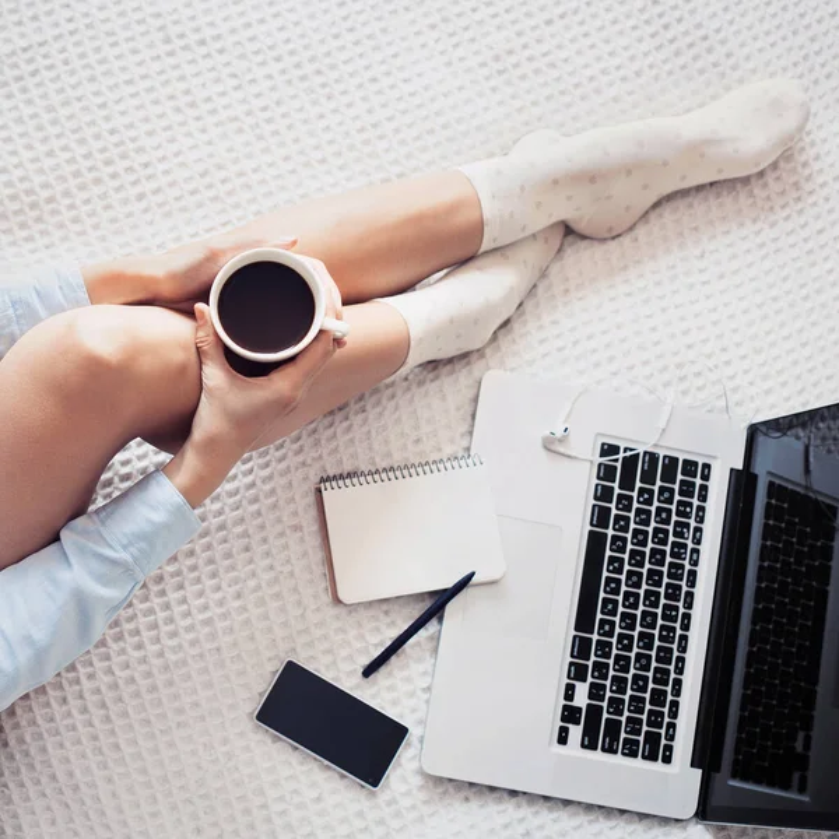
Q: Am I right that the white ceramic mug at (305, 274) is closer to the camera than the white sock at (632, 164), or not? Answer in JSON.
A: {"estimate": true}
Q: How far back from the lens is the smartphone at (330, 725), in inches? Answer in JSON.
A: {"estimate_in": 48.5}
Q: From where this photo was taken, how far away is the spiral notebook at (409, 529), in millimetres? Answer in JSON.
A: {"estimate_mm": 1249}
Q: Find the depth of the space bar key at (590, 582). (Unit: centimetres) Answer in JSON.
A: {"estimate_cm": 124.9}
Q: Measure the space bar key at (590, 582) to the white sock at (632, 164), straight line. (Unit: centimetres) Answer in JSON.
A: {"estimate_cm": 39.3}
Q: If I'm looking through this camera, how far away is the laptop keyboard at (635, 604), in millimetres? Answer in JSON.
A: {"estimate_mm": 1251}
